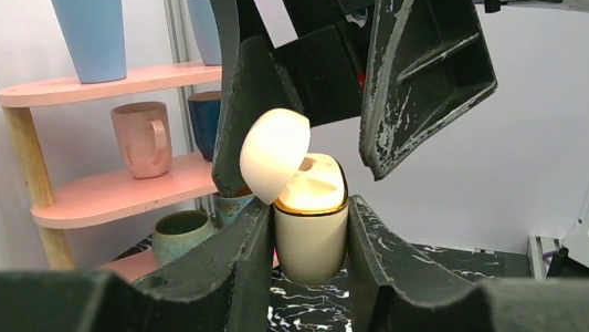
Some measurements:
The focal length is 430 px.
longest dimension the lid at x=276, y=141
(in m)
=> Roughly 0.026 m
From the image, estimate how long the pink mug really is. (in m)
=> Roughly 0.117 m
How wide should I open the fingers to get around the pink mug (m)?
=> Roughly 0.080 m
